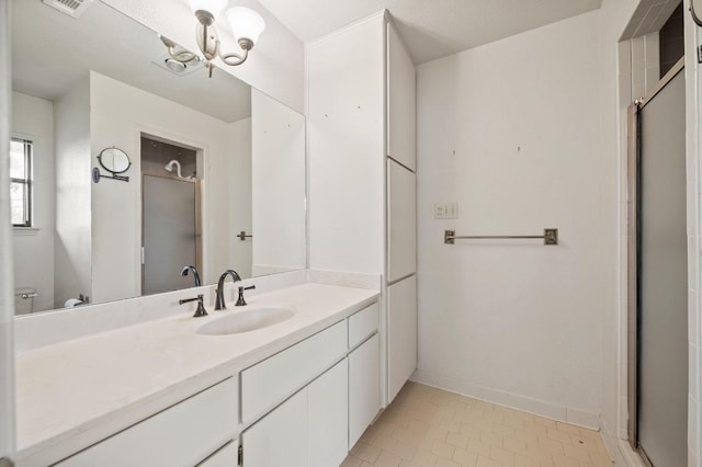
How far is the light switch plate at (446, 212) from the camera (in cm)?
211.3
